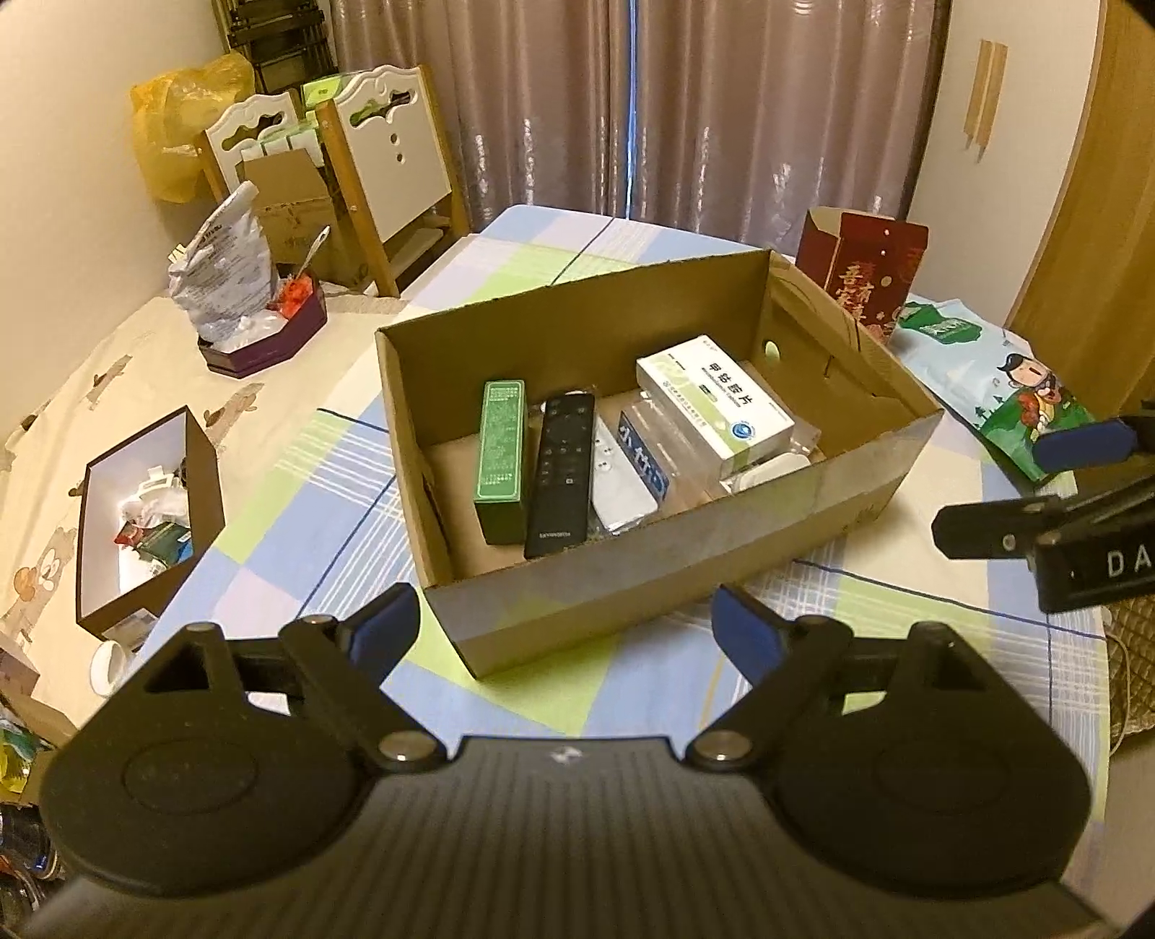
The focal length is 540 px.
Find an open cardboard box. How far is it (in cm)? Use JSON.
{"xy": [672, 571], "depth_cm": 29.4}
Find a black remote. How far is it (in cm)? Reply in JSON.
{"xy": [561, 474], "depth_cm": 37.2}
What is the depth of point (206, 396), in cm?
92.9
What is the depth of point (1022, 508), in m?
0.116
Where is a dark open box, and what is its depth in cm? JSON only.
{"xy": [145, 521], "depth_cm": 71.5}
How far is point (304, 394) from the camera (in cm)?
90.3
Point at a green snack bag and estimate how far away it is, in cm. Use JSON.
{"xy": [997, 383], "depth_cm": 41.6}
